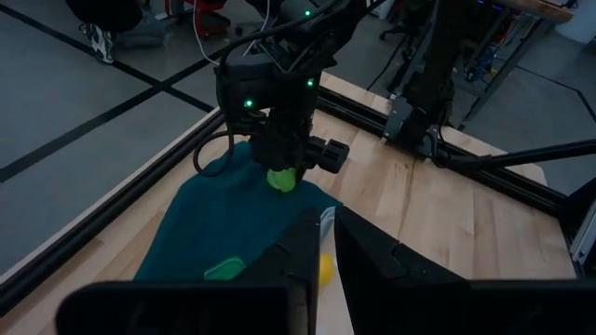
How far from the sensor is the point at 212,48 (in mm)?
2530

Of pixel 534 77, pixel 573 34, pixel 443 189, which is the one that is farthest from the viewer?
pixel 573 34

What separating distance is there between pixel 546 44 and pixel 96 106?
21.367ft

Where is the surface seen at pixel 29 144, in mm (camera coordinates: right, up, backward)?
(-1325, 125, -1459)

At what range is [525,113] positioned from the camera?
10.073 feet

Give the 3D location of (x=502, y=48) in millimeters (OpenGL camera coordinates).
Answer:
(2232, 1340, -3287)

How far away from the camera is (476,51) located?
3.052m

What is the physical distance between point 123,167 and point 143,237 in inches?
50.82

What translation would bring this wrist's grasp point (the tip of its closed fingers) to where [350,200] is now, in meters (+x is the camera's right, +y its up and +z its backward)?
(0.082, -0.036, -0.437)

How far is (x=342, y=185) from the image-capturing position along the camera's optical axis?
56.6 cm

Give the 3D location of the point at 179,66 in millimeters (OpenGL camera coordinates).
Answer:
(-900, 775, -2237)

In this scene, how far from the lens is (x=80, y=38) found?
2.183 m

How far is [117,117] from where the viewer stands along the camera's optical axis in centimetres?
173.0

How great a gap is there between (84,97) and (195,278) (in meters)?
1.901

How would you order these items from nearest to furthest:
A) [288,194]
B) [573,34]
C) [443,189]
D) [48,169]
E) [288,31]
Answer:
[288,31], [288,194], [443,189], [48,169], [573,34]

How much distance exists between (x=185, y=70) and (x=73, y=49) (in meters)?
0.751

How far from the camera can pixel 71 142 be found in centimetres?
152.8

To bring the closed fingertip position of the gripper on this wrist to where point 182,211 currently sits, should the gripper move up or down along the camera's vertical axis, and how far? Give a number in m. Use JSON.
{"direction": "down", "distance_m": 0.040}

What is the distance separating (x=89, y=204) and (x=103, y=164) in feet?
0.803

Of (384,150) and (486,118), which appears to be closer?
(384,150)

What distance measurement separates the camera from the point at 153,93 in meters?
1.949

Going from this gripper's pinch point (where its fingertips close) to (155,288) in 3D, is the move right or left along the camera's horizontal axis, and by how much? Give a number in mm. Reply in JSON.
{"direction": "left", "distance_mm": 27}

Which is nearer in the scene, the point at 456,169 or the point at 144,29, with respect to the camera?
the point at 456,169

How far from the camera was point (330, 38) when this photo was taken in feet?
1.104

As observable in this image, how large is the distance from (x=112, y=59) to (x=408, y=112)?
2153mm

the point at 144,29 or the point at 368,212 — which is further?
the point at 144,29

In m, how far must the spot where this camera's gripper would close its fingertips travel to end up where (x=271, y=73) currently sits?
0.276
